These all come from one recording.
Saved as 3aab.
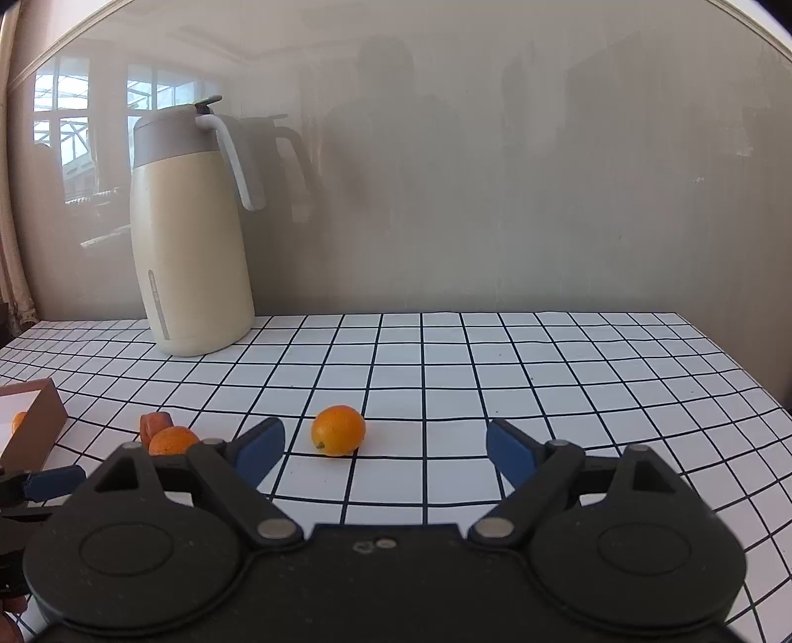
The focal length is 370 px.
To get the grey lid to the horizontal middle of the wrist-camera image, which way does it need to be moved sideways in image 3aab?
Right
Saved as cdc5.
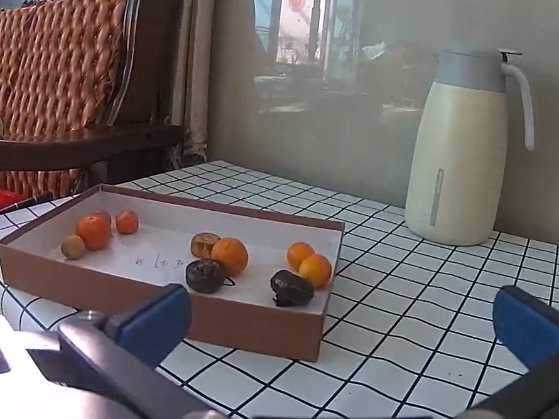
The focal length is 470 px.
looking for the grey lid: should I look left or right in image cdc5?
Right
